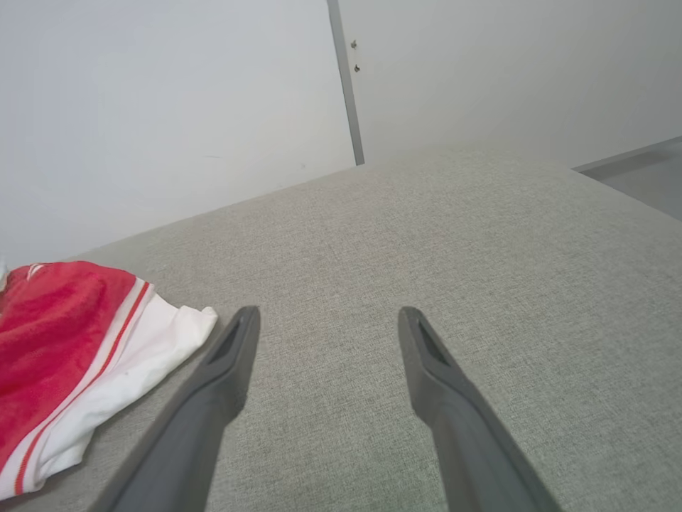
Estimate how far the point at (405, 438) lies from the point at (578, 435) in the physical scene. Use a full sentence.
The distance from the point at (578, 435) to the point at (405, 438) is 8.0 centimetres.
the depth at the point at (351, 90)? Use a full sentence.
The range from the camera to the point at (351, 90) is 65.2 centimetres.
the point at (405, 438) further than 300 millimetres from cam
no
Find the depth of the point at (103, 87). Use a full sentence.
The distance from the camera to the point at (103, 87) is 49.1 centimetres.
